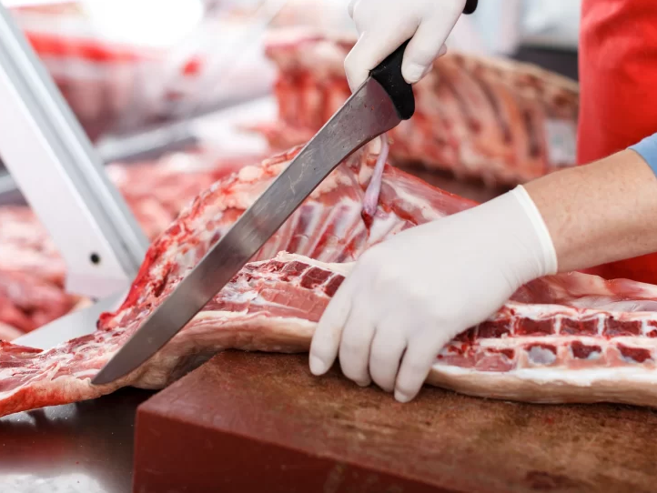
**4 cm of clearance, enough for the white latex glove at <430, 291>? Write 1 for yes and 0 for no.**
0

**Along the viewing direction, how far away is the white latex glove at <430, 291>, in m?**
about 0.912 m

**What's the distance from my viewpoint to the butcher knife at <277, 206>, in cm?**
about 93.7 cm

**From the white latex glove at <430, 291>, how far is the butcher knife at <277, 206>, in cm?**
about 13.2 cm

